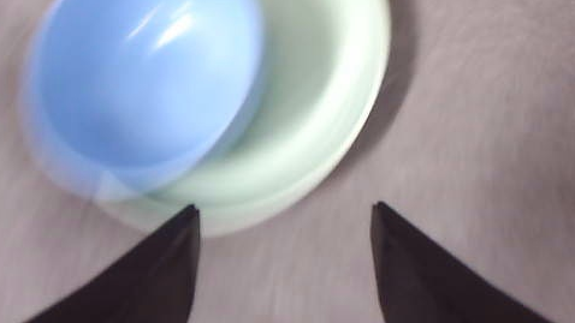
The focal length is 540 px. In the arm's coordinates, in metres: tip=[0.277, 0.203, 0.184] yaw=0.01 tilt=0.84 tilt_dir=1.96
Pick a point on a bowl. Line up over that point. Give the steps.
Bowl: pixel (147, 71)
Where the gripper would land: (409, 273)
Error right in the image ~ -0.146 m
Error up in the image ~ 0.119 m
Image right, in the arm's axes = (cos(yaw), sin(yaw)) = (cos(0.01), sin(0.01)) = (1.000, 0.010)
Image up, in the arm's axes = (-sin(yaw), cos(yaw)) = (-0.010, 1.000)
Move = error right * image right + error up * image up = -0.146 * (1.000, 0.010) + 0.119 * (-0.010, 1.000) = (-0.147, 0.118) m
Target = tip + move = (0.277, 0.203) + (-0.147, 0.118) = (0.130, 0.321) m
Distance to move = sqrt((-0.147)**2 + 0.118**2) = 0.189 m
Lined up already (within 0.02 m)? 0.189 >= 0.02, so no
